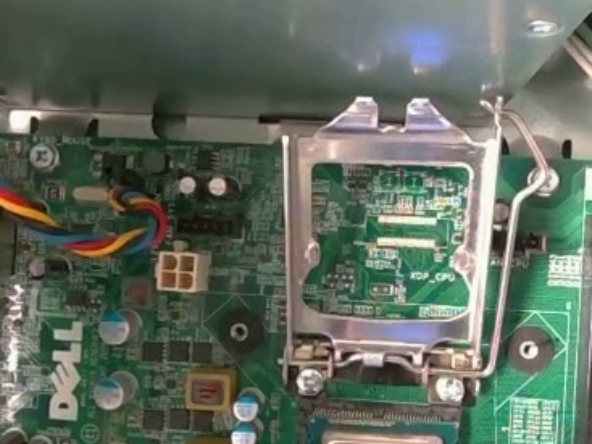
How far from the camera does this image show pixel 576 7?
0.286 ft

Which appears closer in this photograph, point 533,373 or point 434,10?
point 434,10

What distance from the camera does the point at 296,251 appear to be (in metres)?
0.15

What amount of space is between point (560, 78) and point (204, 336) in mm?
119

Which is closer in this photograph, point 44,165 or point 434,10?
point 434,10

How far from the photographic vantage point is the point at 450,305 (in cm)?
16.3

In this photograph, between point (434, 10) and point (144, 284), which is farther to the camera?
point (144, 284)

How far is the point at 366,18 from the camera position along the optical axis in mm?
98

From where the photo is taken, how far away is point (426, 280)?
164 millimetres

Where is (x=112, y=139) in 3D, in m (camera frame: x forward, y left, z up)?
(0.175, 0.049, 0.022)

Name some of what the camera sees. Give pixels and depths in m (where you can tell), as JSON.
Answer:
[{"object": "wire lever", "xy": [505, 273]}, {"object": "metal cover plate", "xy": [381, 136], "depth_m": 0.139}]

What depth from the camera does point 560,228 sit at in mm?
160

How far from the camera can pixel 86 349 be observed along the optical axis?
0.566ft

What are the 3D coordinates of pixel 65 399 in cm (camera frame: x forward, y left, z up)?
(17.2, 6.2, -4.8)

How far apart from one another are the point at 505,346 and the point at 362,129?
0.07 metres

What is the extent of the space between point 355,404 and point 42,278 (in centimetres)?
9.0

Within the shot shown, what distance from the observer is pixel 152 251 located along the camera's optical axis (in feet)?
0.56

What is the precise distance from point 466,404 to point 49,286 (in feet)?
0.38
